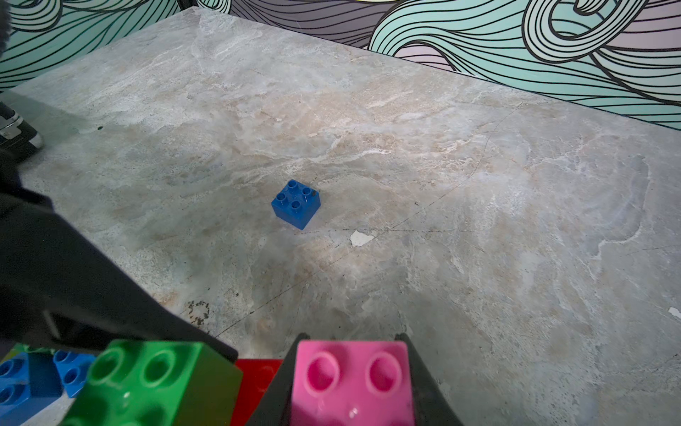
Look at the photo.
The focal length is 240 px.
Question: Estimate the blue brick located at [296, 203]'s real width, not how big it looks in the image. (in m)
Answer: 0.036

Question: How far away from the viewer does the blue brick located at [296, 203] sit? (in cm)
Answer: 21.4

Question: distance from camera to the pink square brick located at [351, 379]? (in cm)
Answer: 6.4

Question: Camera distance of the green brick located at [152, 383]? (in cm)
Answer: 6.7

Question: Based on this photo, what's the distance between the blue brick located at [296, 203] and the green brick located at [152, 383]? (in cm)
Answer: 15.6

